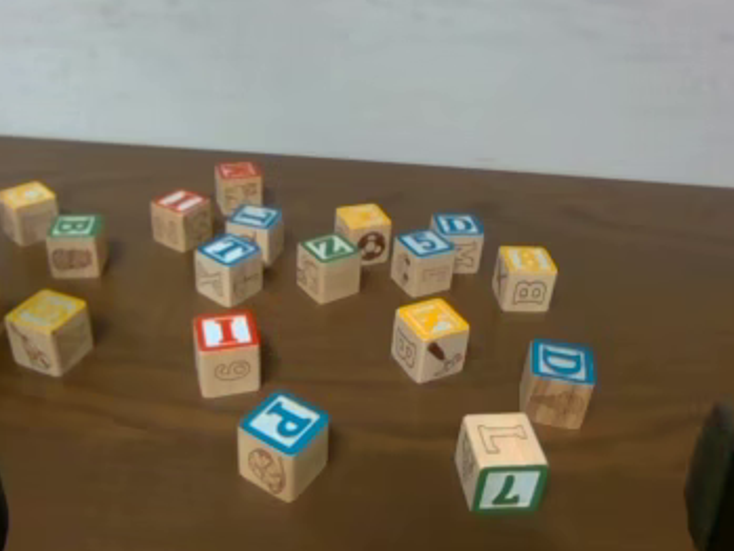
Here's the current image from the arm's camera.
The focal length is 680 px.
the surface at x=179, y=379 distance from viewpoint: 35.7 centimetres.
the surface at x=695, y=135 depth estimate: 60.6 centimetres.
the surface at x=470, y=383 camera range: 37.4 centimetres.
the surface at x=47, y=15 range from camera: 55.4 centimetres.
